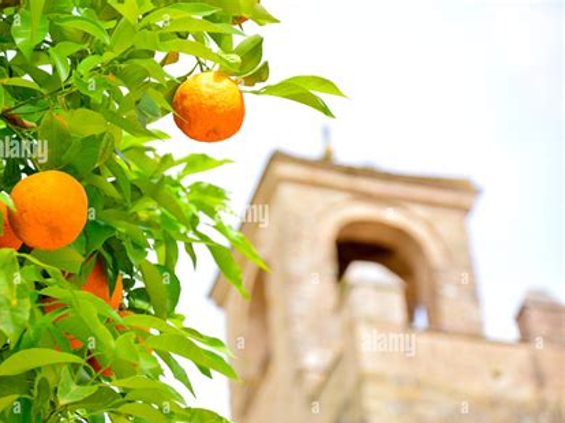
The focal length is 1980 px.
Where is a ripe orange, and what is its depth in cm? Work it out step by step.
Location: (48, 209)
Opposite edges: (30, 246), (67, 175)
Size in pixels = sqrt((67 - 30)^2 + (246 - 175)^2) = 80 px
True size ≈ 7.6 cm
Distance = focal length * true size / size in pixels = 1980 * 7.6 / 80 = 188.1 cm
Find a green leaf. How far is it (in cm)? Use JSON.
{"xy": [6, 291], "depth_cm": 177.7}
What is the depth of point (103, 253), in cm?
205.5
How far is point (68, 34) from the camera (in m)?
2.00
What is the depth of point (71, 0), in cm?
197.6
